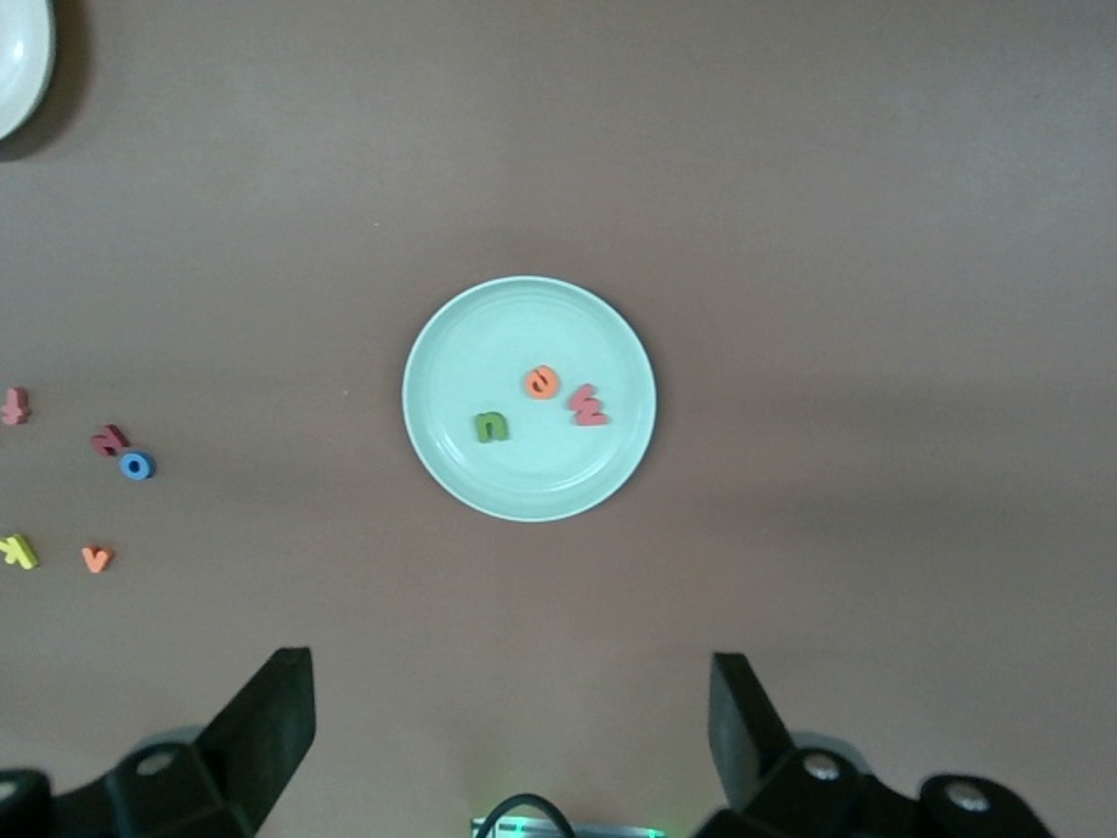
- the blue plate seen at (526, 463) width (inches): 7.8
